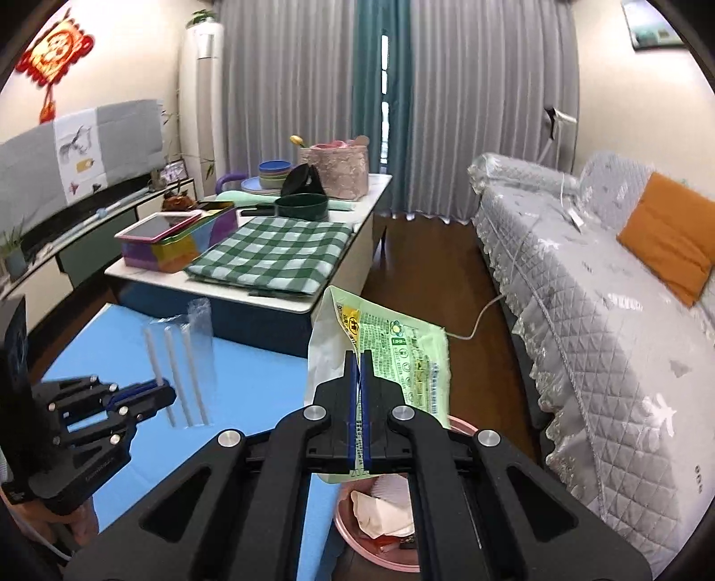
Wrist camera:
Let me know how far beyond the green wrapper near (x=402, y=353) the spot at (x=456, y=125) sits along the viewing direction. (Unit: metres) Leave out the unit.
1.5
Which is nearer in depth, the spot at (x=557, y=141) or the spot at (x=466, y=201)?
spot at (x=557, y=141)
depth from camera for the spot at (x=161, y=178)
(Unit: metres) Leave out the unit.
1.4
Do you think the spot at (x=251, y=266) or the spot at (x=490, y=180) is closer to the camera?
spot at (x=251, y=266)
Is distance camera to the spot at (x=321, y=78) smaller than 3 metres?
Yes
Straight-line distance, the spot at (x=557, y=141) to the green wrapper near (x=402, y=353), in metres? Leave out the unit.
2.2
